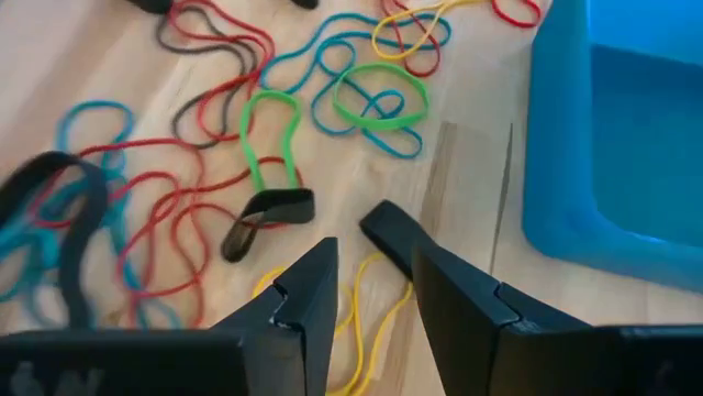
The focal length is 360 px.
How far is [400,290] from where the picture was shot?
0.616ft

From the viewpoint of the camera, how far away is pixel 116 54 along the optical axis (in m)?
0.232

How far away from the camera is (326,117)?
223 mm

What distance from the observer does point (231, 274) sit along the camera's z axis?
18.6cm

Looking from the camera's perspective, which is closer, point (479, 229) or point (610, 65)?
point (479, 229)

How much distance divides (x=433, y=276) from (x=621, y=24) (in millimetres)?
264

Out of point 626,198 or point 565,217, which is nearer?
point 565,217

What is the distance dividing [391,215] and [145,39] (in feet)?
0.660

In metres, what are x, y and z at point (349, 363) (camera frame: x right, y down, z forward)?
(0.000, 0.081, 0.174)

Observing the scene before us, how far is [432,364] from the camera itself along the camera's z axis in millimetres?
176

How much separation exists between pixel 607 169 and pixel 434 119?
0.365 ft

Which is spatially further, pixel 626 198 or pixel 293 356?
pixel 626 198

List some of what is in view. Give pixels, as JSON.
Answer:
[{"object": "black band", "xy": [269, 215]}]

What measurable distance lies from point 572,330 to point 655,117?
0.268 meters

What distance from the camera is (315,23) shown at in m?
0.250

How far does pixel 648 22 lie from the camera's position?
0.237m

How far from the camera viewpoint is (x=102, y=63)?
0.750 feet

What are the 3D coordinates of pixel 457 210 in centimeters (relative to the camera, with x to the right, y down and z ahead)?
(6.2, 0.8, 20.5)
